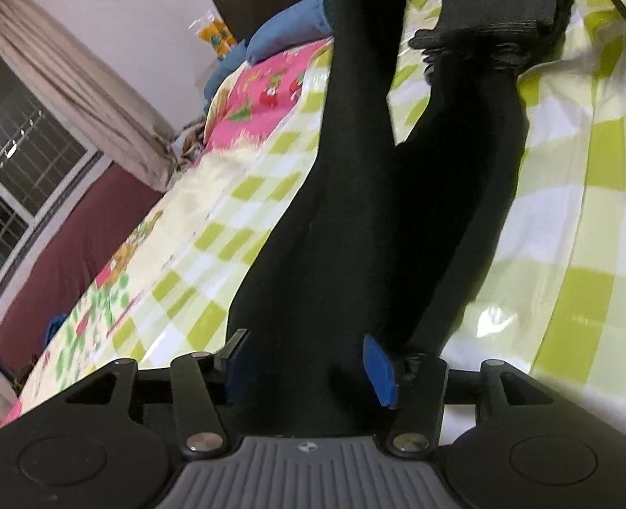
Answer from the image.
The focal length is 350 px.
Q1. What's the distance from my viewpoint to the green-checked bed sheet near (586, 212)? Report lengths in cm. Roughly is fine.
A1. 15

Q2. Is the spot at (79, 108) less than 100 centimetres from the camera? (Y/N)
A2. N.

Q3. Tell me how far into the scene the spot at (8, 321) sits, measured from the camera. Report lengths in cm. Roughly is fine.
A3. 154

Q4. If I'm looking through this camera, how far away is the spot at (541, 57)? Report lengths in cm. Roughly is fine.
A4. 28

